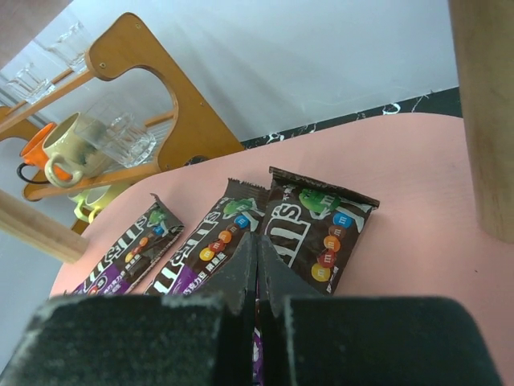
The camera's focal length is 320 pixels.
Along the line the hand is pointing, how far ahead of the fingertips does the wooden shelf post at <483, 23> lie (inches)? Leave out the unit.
0.5

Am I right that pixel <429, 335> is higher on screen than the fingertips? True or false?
False

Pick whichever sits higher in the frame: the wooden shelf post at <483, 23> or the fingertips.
The wooden shelf post at <483, 23>

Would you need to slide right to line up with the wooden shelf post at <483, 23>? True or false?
True

